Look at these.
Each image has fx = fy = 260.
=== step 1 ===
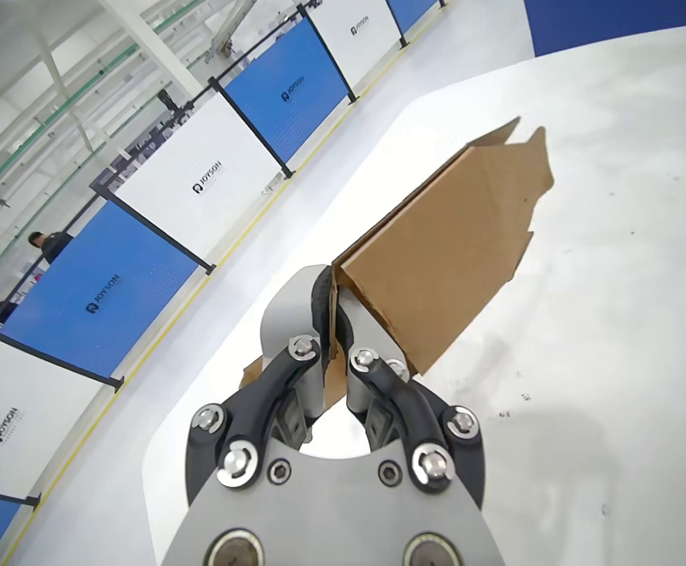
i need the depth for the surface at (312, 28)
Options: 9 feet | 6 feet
9 feet
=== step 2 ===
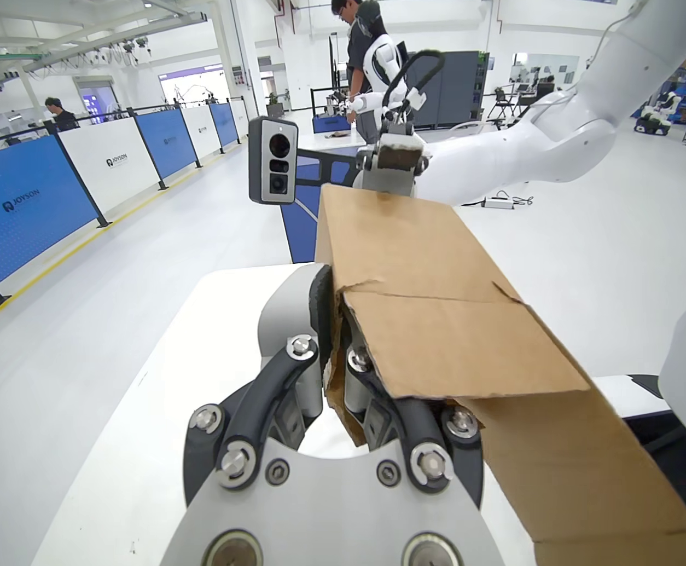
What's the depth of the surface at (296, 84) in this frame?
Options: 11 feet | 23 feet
23 feet
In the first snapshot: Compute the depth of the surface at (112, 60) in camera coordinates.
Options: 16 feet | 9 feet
16 feet
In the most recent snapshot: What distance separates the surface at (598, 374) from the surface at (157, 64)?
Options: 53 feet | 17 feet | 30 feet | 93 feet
30 feet
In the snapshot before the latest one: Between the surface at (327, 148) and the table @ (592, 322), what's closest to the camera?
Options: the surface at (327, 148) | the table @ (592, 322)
the table @ (592, 322)
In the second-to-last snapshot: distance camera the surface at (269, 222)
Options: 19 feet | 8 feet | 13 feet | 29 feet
8 feet
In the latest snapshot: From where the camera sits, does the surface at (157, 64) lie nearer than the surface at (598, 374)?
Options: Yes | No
No
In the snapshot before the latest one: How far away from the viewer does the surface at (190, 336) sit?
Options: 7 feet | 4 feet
7 feet
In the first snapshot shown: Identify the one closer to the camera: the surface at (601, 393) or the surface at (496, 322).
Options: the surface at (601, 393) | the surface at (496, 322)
the surface at (601, 393)
